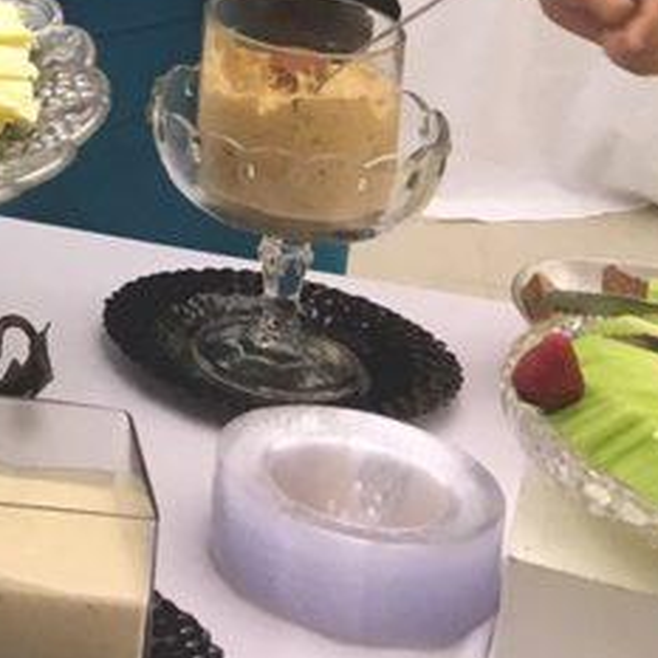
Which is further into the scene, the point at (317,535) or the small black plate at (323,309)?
The small black plate at (323,309)

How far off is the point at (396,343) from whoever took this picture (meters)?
Around 1.881 m

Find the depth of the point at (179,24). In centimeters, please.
Around 230.3 cm

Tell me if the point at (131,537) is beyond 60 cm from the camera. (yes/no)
Yes

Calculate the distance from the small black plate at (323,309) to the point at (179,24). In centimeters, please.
Around 42.5 cm

